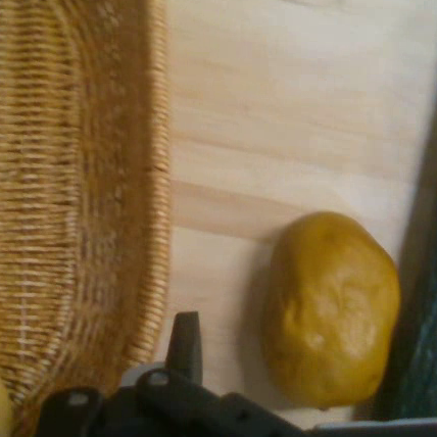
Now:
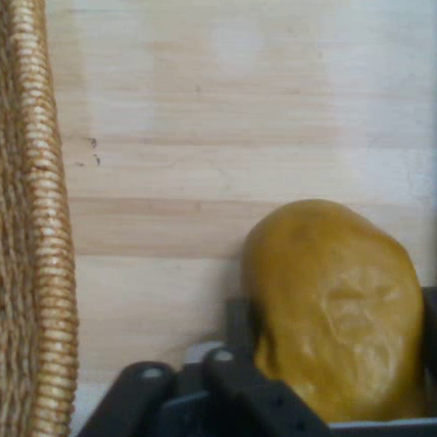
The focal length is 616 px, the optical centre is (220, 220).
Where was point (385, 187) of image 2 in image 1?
[371, 207]
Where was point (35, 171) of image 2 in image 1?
[153, 167]
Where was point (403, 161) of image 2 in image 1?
[387, 190]
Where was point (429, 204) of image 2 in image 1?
[399, 224]
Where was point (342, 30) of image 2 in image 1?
[359, 81]
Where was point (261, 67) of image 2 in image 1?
[295, 100]
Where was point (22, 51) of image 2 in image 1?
[151, 79]
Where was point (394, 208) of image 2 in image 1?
[375, 223]
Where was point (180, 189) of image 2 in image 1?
[222, 183]
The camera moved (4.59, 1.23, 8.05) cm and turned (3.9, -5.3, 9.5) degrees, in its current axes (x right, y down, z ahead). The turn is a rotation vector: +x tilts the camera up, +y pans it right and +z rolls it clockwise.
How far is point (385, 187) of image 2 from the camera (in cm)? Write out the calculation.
In image 1: (371, 207)
Lens distortion: small
Corrected for the turn = (371, 207) rotated by (-3.9, 5.3, -9.5) degrees = (432, 219)
Disparity in x = 432 - 385 = 47 px
Pixels from centre = 432 - 220 = 212 px
Depth = (focal length * move right - pixels from centre * move ahead) / disparity = (616 * 4.59 - 212 * 8.05) / 47 = (2827.44 - 1706.6) / 47 = 1120.84 / 47 = 23.8 cm
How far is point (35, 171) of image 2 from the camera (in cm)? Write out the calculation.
In image 1: (153, 167)
Lens distortion: small
Corrected for the turn = (153, 167) rotated by (-3.9, 5.3, -9.5) degrees = (206, 216)
Disparity in x = 206 - 35 = 171 px
Pixels from centre = 206 - 220 = -14 px
Depth = (focal length * move right - pixels from centre * move ahead) / disparity = (616 * 4.59 - (-14) * 8.05) / 171 = (2827.44 - (-112.7)) / 171 = 2940.14 / 171 = 17.2 cm
